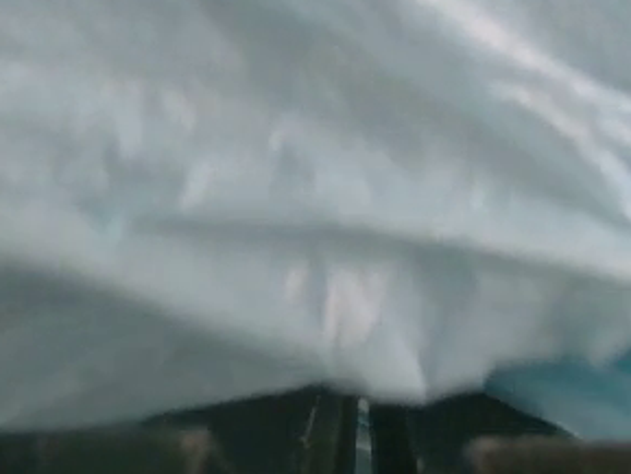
How far is the surface at x=446, y=330 from me, looking through this camera? In cm, please. 9.1 cm
Along the viewing direction, how far away is the surface at x=330, y=435? In cm, please. 8.7 cm
What's the depth to the surface at x=282, y=389? In cm, please. 9.0 cm
Please give distance of the surface at x=249, y=407 from the surface at x=38, y=84. In cm, please. 3.5 cm
The surface at x=597, y=14: more than 4.8 cm from the lens or not? Write 1 for yes and 0 for no. 1
What distance is the surface at x=378, y=46 from the camera at? In cm, please. 8.4 cm
How far from the camera would you say the surface at x=249, y=407 is? In cm, please. 8.7 cm
Depth to the surface at x=38, y=84, please. In cm, please. 8.5 cm
